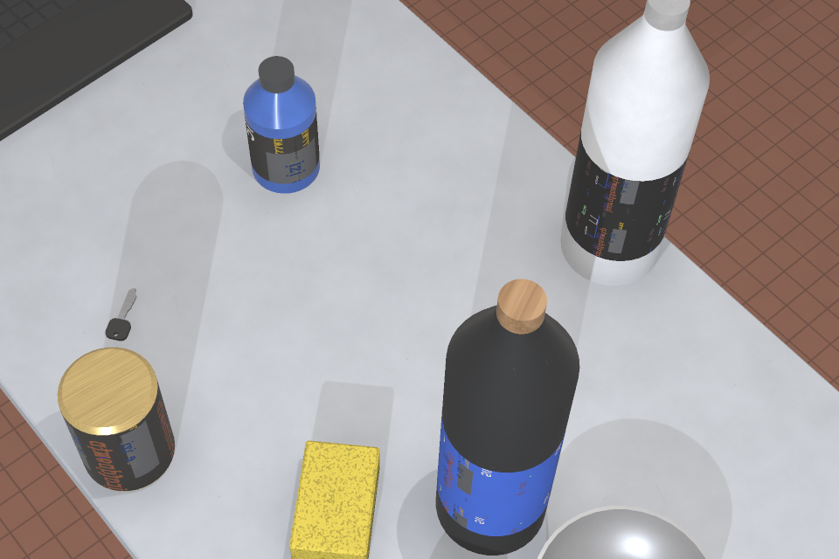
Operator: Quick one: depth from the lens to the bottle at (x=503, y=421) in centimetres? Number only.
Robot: 89.9
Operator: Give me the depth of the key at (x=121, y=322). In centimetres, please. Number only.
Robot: 119.7
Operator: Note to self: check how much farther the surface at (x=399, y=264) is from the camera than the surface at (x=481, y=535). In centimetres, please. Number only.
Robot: 17.4
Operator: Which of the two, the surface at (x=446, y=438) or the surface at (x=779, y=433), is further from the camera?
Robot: surface at (x=779, y=433)
